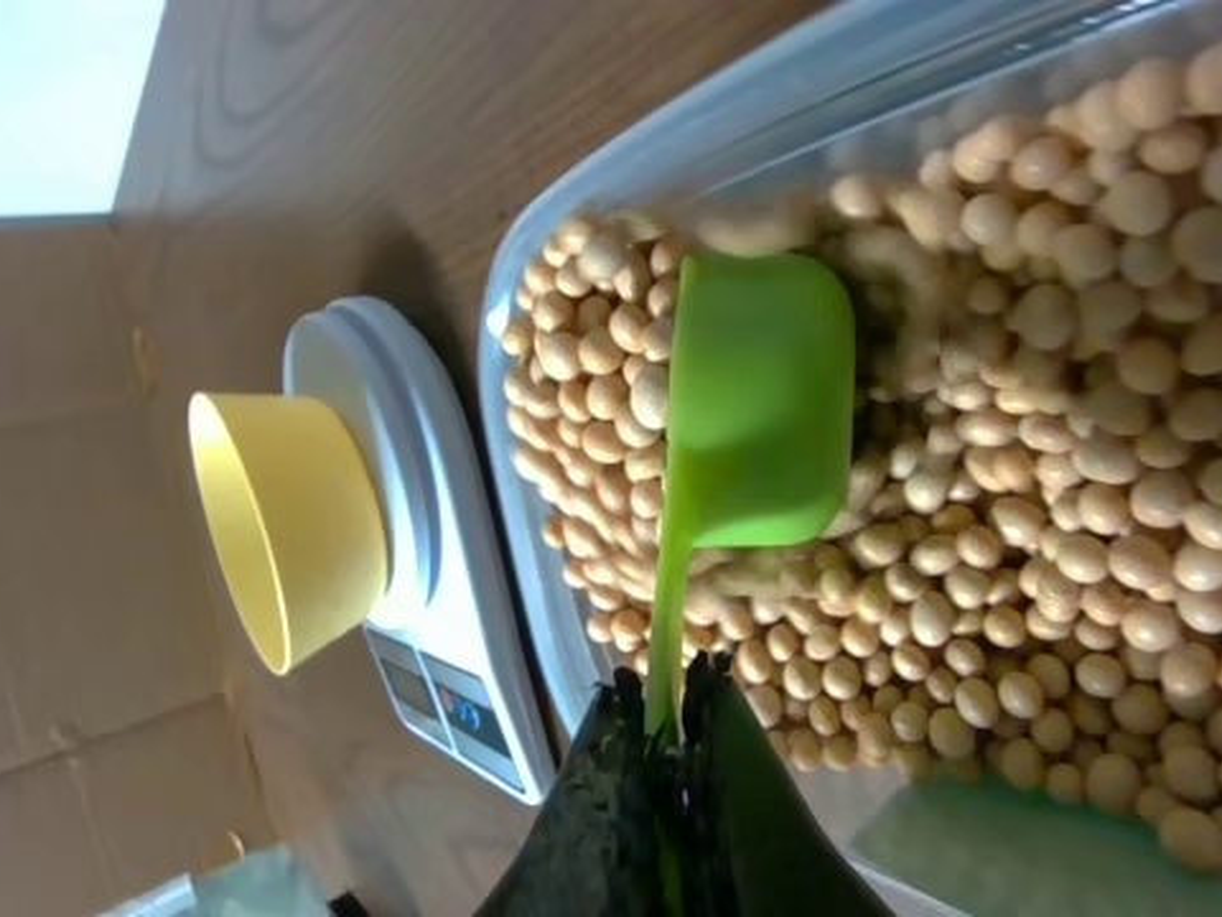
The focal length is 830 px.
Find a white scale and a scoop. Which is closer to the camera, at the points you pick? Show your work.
White scale: at (360, 360), depth ≈ 31.7 cm
Scoop: at (762, 365), depth ≈ 10.6 cm
Depths: 10.6 < 31.7
Closer to the camera: scoop
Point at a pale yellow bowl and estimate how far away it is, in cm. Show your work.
Pixel: (286, 487)
Opposite edges: (254, 396), (334, 638)
Size in pixels = √((334 - 254)² + (638 - 396)²) = 255 px
Real size ≈ 9.8 cm
Depth = focal length × real size / size in pixels = 830 × 9.8 / 255 = 31.9 cm
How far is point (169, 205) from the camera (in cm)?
69.0
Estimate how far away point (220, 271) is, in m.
0.606
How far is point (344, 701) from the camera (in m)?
0.600
